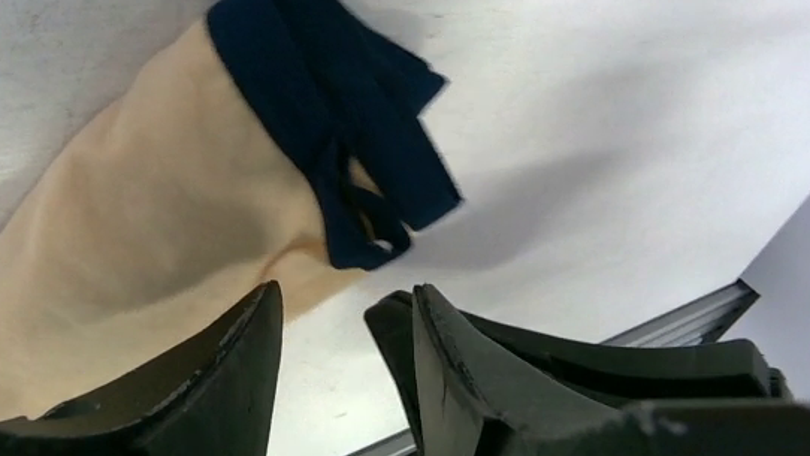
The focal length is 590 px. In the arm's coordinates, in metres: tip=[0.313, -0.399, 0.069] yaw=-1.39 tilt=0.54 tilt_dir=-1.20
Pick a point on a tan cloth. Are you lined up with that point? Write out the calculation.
Tan cloth: pixel (171, 207)
Going straight down, the gripper lands at: (329, 264)
Gap right in the image: about -0.031 m
Gap up in the image: about 0.023 m
Image right, in the arm's axes = (cos(yaw), sin(yaw)) = (cos(-1.39), sin(-1.39)) = (0.180, -0.984)
Image up, in the arm's axes = (-sin(yaw), cos(yaw)) = (0.984, 0.180)
Move = gap right * image right + gap up * image up = -0.031 * (0.180, -0.984) + 0.023 * (0.984, 0.180) = (0.017, 0.035) m
Target = tip + move = (0.313, -0.399) + (0.017, 0.035) = (0.330, -0.364) m
Distance to move = sqrt(0.017^2 + 0.035^2) = 0.039 m
Lined up (within 0.02 m)? 0.039 >= 0.02, so no
